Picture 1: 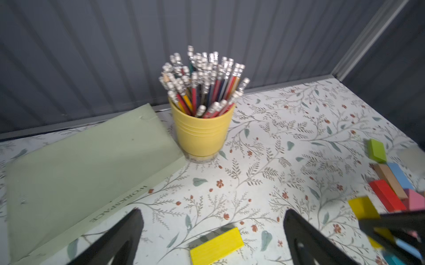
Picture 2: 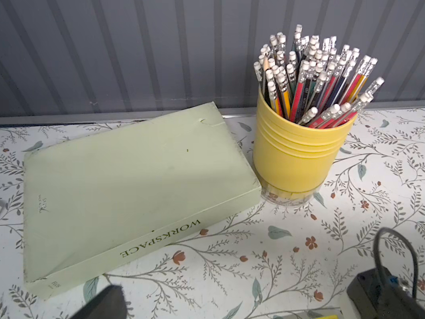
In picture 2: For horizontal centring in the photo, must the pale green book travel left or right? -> right
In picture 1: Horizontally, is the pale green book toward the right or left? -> left
